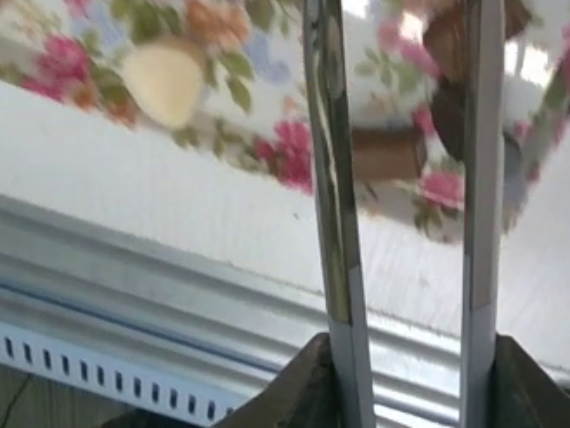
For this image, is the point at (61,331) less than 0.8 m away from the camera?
yes
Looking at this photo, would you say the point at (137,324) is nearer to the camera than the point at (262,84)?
no
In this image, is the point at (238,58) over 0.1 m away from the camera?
yes
